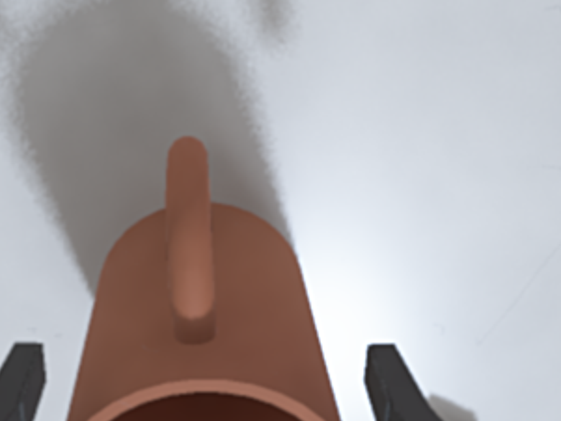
the spot at (x=43, y=189) depth estimate:
23.4 cm
the spot at (x=468, y=287) depth estimate:
26.4 cm
the spot at (x=32, y=172) depth estimate:
23.1 cm
the spot at (x=459, y=375) depth estimate:
27.8 cm
the spot at (x=407, y=77) depth estimate:
23.1 cm
